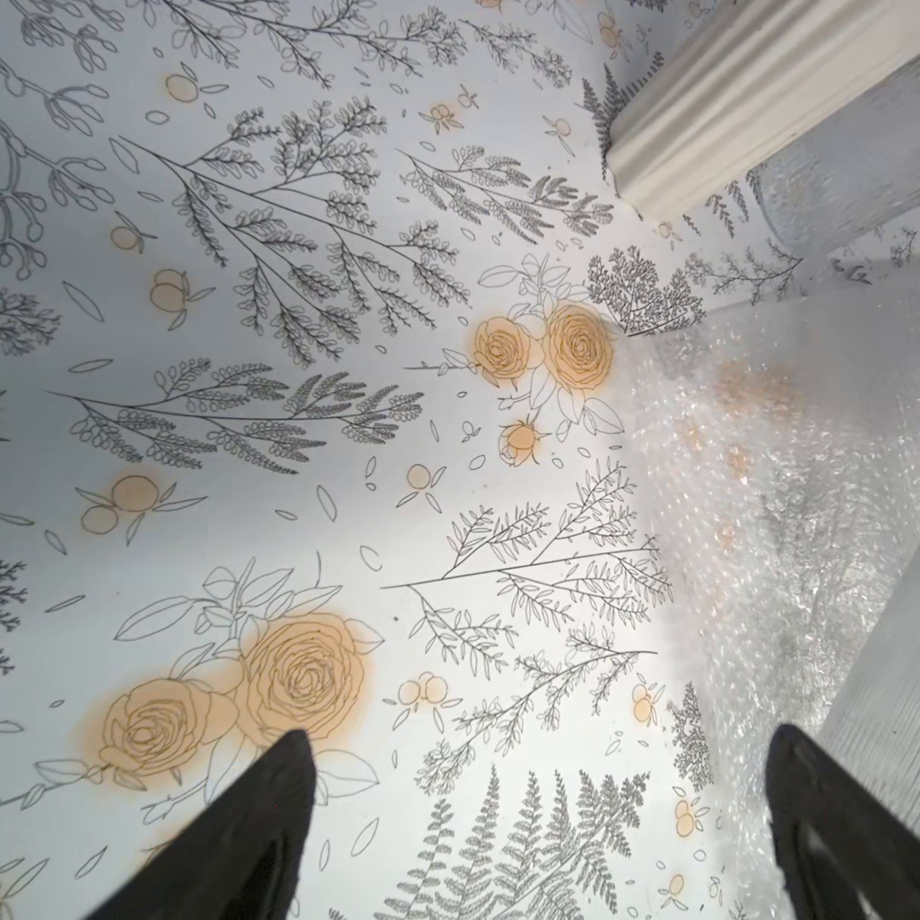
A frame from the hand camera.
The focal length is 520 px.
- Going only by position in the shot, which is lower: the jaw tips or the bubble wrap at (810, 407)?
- the jaw tips
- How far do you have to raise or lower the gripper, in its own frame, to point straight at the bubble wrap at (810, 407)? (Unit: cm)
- down 3.4 cm
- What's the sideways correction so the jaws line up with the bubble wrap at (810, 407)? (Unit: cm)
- right 17.7 cm
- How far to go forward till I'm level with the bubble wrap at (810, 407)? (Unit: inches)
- about 9.6 in
